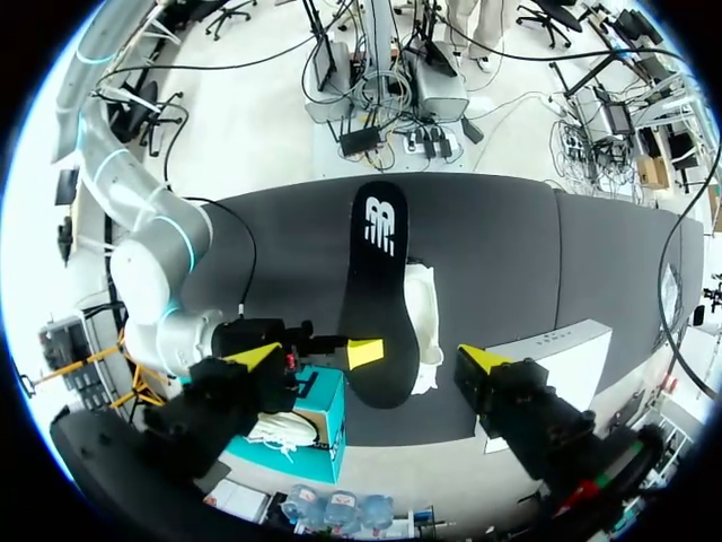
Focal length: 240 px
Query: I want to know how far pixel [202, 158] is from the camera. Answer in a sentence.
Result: Pixel [202, 158] sits about 128.4 centimeters away.
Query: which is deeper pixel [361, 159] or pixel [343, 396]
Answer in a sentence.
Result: Pixel [361, 159] is more distant.
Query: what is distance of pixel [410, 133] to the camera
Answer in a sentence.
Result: That's 102.8 centimeters.
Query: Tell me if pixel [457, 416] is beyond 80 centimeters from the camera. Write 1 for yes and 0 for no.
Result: 0
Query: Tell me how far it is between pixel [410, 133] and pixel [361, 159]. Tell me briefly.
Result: ~27.7 centimeters
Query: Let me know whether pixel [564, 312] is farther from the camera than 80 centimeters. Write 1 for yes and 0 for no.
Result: 0
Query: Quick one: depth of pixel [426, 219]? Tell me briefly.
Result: 47.1 centimeters.
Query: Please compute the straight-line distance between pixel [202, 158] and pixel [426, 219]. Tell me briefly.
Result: approx 167.8 centimeters
